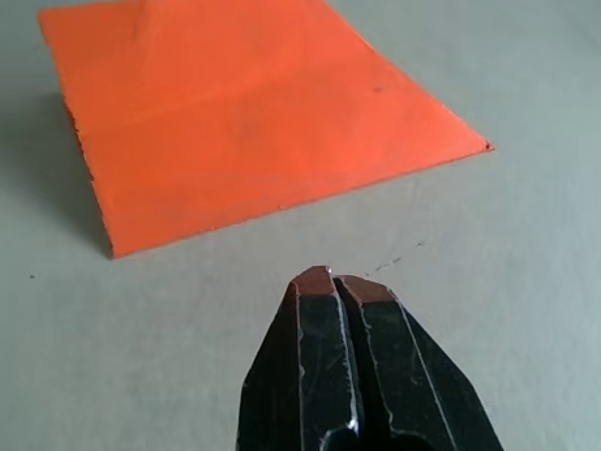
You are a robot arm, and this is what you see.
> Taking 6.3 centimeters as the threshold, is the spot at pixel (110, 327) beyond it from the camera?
Yes
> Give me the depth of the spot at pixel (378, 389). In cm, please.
6.4 centimeters
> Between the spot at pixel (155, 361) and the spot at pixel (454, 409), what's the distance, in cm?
9.9 centimeters
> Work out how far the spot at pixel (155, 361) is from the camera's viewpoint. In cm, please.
14.1 centimeters
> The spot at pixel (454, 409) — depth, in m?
0.063 meters
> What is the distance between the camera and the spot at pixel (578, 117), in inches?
8.4 inches
